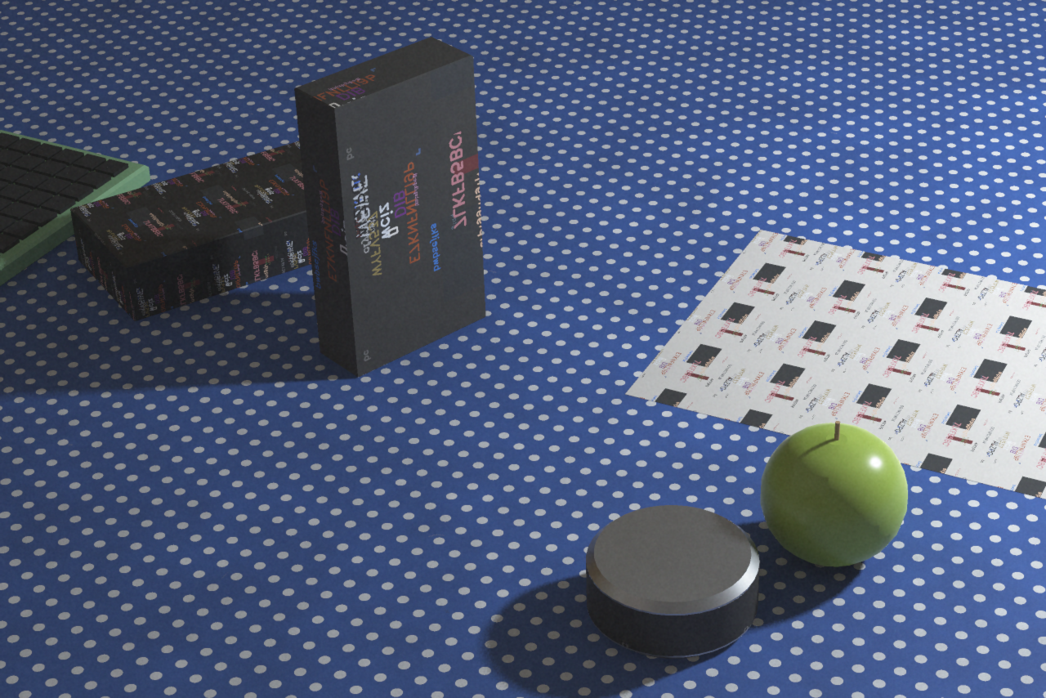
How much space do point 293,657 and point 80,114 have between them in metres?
0.65

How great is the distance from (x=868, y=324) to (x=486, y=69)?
0.44 m

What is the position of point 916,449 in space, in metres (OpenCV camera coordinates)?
(0.216, 0.055, 1.177)

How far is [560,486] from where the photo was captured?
1.16m

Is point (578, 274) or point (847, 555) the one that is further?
point (578, 274)

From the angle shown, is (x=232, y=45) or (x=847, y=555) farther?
(x=232, y=45)

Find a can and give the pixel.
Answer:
[672, 581]

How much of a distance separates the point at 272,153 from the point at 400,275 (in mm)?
214

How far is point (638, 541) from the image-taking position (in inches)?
41.70

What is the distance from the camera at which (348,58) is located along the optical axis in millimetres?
1633

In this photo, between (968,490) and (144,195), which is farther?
(144,195)

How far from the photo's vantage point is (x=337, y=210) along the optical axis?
1.20 m

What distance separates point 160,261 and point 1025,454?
0.53 meters

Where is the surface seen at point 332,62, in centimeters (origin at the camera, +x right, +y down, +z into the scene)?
(-14.5, -21.7, 162.8)

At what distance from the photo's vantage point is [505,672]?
1.03m

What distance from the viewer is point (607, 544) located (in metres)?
1.06

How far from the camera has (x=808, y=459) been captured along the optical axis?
3.486 feet

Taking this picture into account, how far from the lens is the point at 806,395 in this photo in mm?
1225
